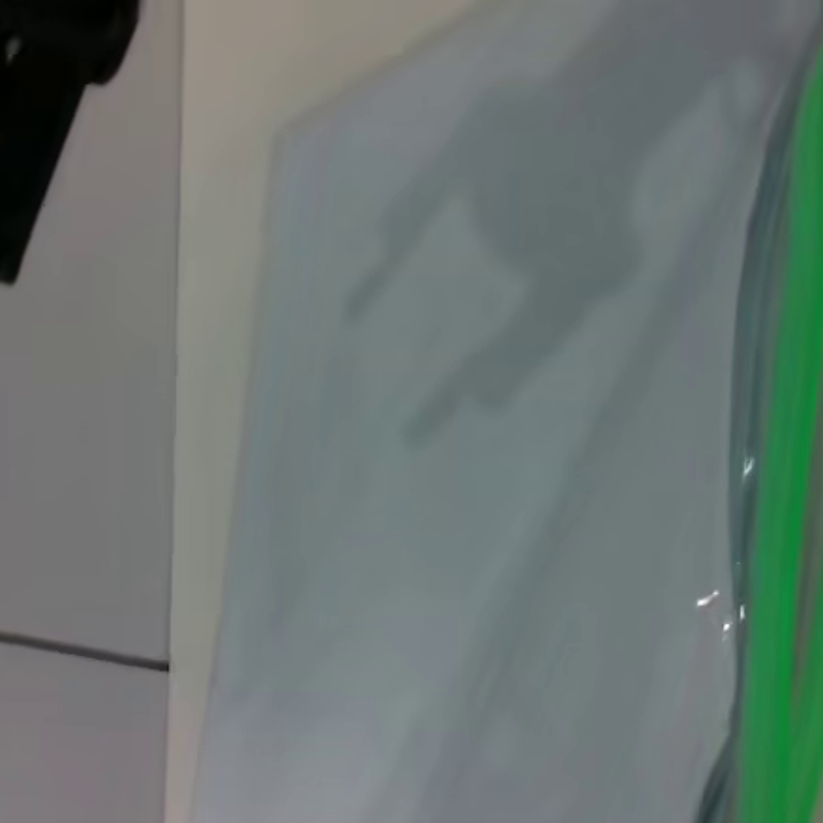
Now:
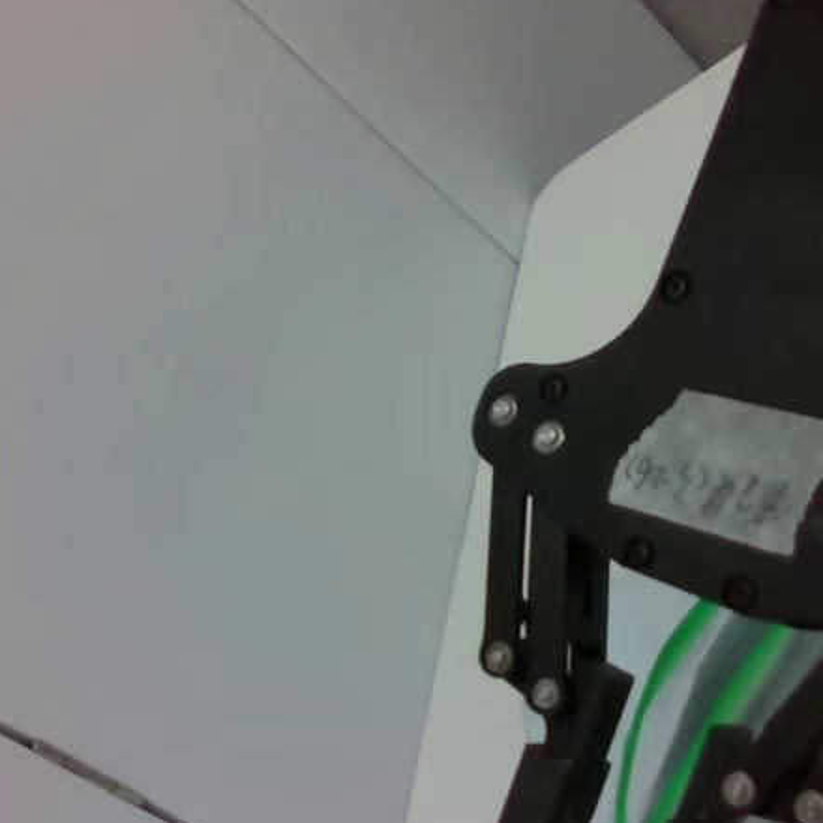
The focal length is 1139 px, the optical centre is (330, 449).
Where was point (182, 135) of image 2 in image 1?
out of view
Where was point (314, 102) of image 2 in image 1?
out of view
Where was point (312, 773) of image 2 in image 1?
[53, 526]
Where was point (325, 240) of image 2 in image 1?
out of view
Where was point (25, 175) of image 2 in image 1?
out of view
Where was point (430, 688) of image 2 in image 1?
[175, 408]
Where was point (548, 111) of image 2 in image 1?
out of view
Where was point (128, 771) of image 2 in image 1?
out of view
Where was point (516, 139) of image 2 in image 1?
out of view
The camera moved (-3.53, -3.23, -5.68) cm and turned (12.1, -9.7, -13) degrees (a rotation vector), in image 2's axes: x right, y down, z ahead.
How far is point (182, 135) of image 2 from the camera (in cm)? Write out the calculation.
In image 1: out of view, so can't triangulate
Estimated depth ≈ 51.2 cm
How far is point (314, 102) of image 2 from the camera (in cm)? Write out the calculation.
In image 1: out of view, so can't triangulate
Estimated depth ≈ 58.2 cm
